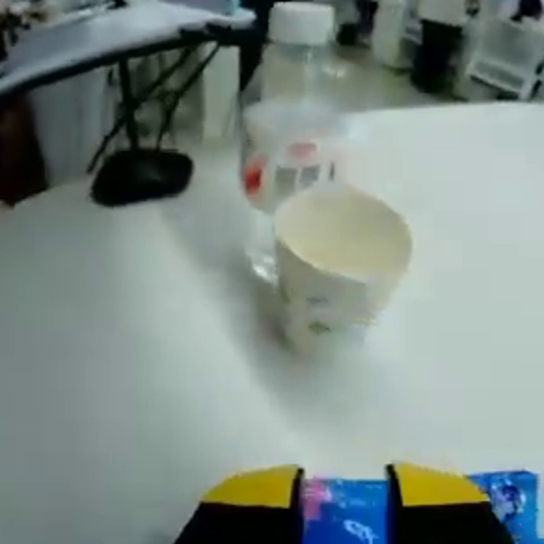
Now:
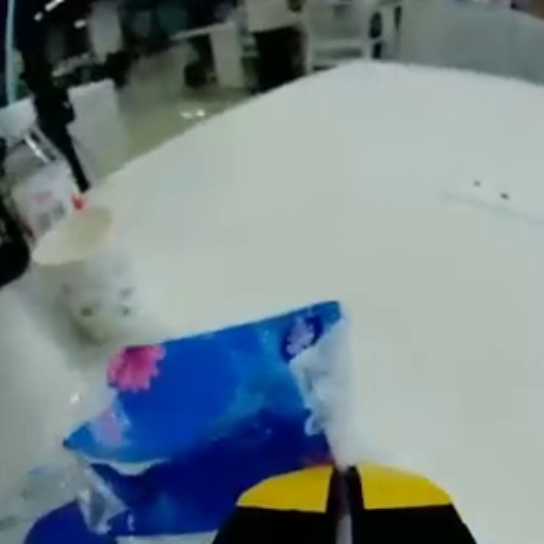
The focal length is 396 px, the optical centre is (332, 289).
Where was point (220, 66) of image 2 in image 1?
[378, 37]
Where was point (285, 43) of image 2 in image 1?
[449, 41]
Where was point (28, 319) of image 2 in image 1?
[181, 270]
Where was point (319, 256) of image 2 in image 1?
out of view
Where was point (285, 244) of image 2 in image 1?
[523, 317]
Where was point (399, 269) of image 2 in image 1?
out of view
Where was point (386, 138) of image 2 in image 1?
out of view
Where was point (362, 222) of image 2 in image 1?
out of view
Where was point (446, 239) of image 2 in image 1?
out of view
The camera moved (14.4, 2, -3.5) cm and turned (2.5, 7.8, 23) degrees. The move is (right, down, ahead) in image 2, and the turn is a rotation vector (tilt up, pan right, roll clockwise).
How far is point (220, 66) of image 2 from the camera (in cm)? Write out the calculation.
In image 1: (378, 37)
Lens distortion: too large to triangulate
Estimated depth ≈ 341.1 cm
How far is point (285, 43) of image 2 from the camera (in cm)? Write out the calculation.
In image 1: (449, 41)
Lens distortion: too large to triangulate
Estimated depth ≈ 279.6 cm
